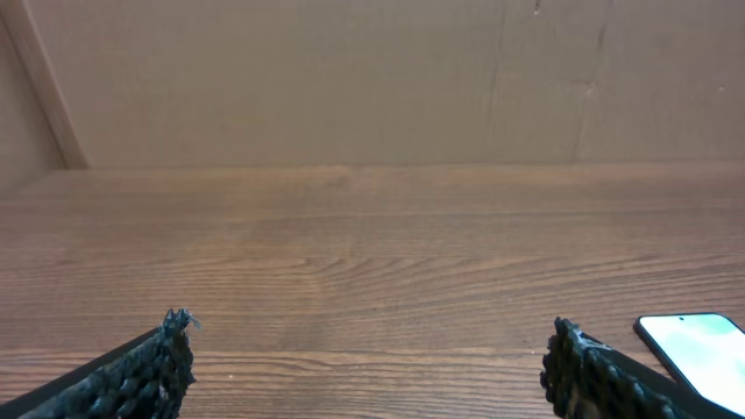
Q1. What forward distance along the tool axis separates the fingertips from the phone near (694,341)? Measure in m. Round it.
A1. Roughly 0.15 meters ahead of the tips.

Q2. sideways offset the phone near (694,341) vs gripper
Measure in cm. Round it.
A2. Should be 25 centimeters right.

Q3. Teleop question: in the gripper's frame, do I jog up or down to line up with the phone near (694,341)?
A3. Shift down.

